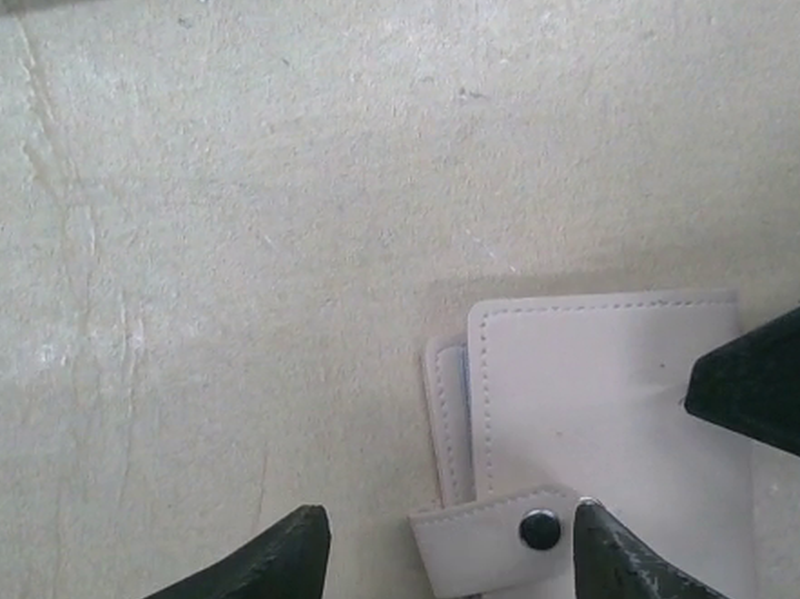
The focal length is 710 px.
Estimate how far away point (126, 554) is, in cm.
17.3
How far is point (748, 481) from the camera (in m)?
0.197
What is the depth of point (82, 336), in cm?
16.7
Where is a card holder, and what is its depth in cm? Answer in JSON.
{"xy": [557, 396], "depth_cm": 18.5}
